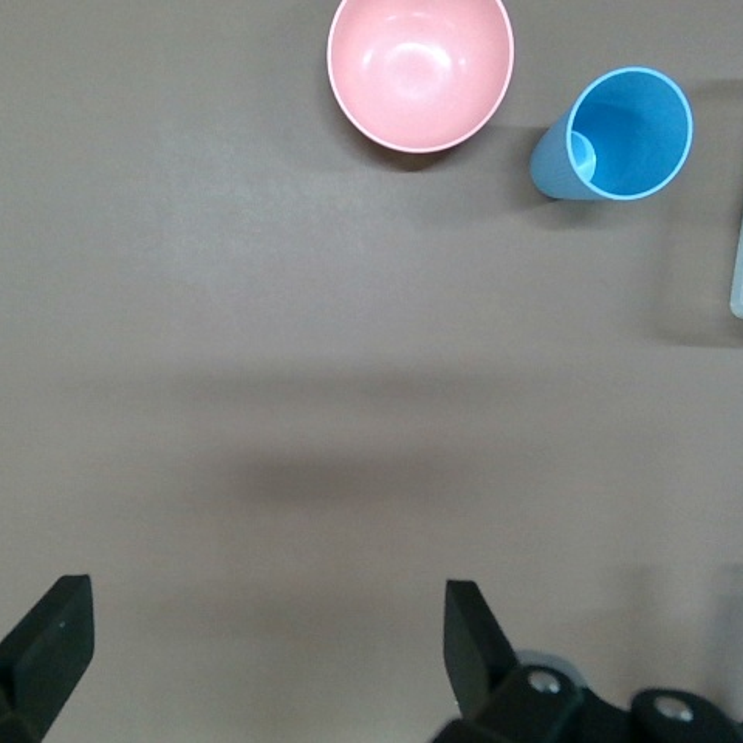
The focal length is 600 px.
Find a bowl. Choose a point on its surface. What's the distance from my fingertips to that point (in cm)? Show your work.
Where the fingertips would meet: pixel (274, 592), depth: about 16.4 cm
Bowl: pixel (421, 68), depth: about 46.8 cm
Forward = object depth - fingertip depth = 46.8 - 16.4 = 30.4 cm
Right of the fingertips: about 9.6 cm
Down from the fingertips: about -30.0 cm
Total distance = sqrt(forward^2 + right^2 + down^2) = sqrt(30.4^2 + 9.6^2 + (-30.0)^2) = 43.8 cm
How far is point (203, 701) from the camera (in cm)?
57.1
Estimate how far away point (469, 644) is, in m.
0.12
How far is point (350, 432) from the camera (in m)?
0.53
